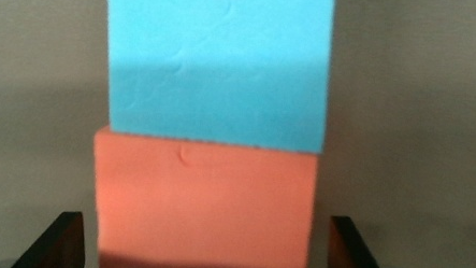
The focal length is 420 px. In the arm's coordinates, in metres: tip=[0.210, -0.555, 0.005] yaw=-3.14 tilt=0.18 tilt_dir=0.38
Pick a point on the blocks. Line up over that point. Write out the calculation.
Blocks: pixel (220, 46)
Where the gripper would land: (207, 236)
Offset right in the image ~ 0.017 m
Offset up in the image ~ 0.078 m
Image right, in the arm's axes = (cos(yaw), sin(yaw)) = (cos(-3.14), sin(-3.14)) = (-1.000, -0.002)
Image up, in the arm's axes = (-sin(yaw), cos(yaw)) = (0.002, -1.000)
Move = offset right * image right + offset up * image up = 0.017 * (-1.000, -0.002) + 0.078 * (0.002, -1.000) = (-0.017, -0.078) m
Goal = tip + move = (0.210, -0.555) + (-0.017, -0.078) = (0.193, -0.633) m
Distance to move = sqrt((-0.017)**2 + (-0.078)**2) = 0.080 m
Lined up before the move (within 0.02 m)? 0.080 >= 0.02, so no
